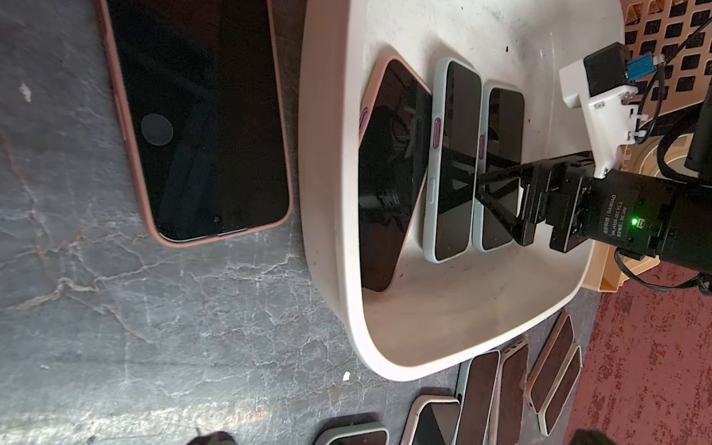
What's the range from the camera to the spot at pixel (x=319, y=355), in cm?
I'd say 26.2 cm.
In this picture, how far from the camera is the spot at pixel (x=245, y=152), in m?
Depth: 0.203 m.
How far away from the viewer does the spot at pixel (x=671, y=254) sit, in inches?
I'd estimate 9.1 in.
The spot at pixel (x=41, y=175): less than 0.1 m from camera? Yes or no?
no
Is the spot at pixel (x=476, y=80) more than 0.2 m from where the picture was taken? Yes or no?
yes
